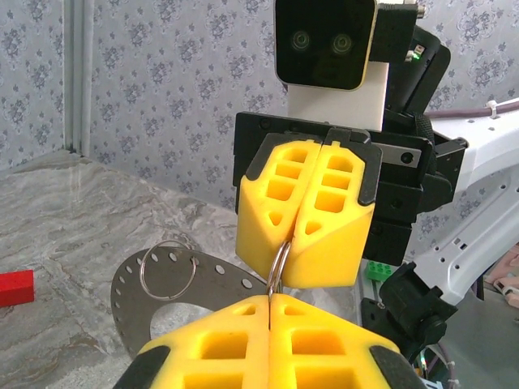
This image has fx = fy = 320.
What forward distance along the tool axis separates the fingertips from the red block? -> 0.226 m.
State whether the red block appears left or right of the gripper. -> Left.
